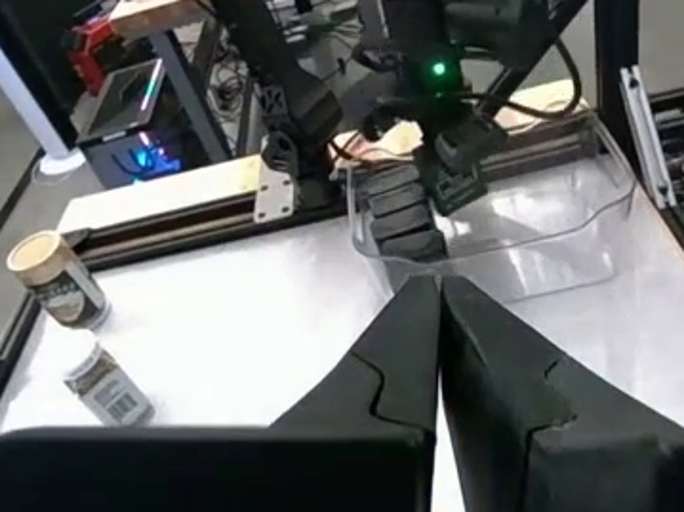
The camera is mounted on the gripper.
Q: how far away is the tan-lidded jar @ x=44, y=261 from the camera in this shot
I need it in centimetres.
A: Approx. 64.8 cm.
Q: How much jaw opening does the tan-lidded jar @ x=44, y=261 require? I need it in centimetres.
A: Approx. 5.8 cm.
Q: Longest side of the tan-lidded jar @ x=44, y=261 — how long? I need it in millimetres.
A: Approx. 123 mm.
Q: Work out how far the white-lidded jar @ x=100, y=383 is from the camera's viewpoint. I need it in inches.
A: Approx. 21.4 in.
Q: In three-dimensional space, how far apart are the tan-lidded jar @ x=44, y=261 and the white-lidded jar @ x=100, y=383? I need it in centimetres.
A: Approx. 17.8 cm.
